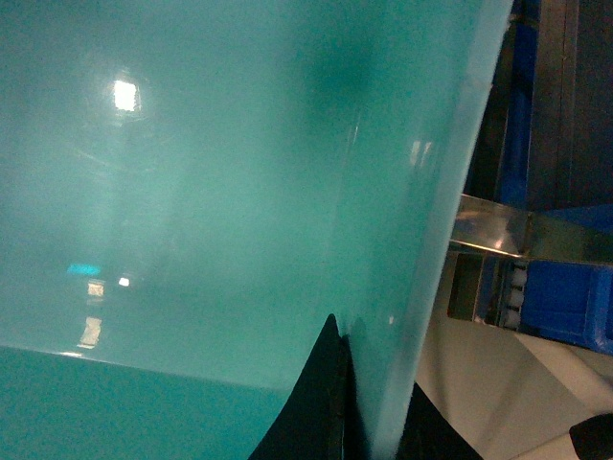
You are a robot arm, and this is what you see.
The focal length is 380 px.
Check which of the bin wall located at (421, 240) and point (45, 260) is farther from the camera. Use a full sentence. Of the two, the bin wall located at (421, 240) and point (45, 260), the farther is point (45, 260).
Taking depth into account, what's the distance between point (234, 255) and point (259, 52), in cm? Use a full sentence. The actual distance between point (234, 255) and point (259, 52) is close to 8.7 centimeters.
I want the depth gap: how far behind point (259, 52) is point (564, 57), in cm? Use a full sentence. Behind point (259, 52), at a greater camera distance, sits point (564, 57), by 17.6 centimeters.
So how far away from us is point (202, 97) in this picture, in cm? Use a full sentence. From the lens, point (202, 97) is about 16.2 centimeters away.
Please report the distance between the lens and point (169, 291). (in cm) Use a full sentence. Point (169, 291) sits 17.1 centimeters from the camera.
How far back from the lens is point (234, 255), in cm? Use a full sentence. The estimated depth of point (234, 255) from the camera is 17.0 centimeters.
